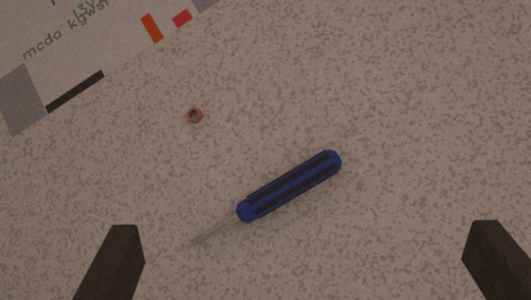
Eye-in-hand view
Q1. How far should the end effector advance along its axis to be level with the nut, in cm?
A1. 16.5 centimeters

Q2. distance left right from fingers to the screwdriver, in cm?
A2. 0.1 centimeters to the left

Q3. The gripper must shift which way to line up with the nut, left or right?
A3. left

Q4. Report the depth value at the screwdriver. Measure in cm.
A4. 22.9 centimeters

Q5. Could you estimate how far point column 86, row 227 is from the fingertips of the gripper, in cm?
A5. 20.9 centimeters

